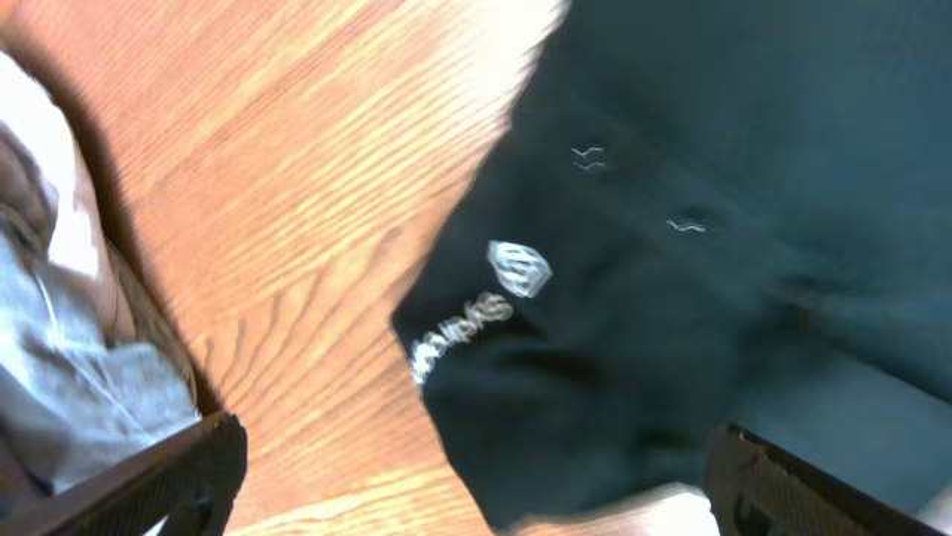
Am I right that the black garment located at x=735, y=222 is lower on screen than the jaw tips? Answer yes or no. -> No.
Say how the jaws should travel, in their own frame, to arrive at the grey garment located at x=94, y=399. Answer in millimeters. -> 193 millimeters to the left, 94 millimeters down, 117 millimeters forward.
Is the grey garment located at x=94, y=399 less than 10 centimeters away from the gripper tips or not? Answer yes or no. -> No.
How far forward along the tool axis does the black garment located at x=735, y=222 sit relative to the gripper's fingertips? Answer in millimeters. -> 111 millimeters.
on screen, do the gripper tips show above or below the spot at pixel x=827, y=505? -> Above.
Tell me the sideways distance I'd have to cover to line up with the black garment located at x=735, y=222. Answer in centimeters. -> 10.4 centimeters to the right.
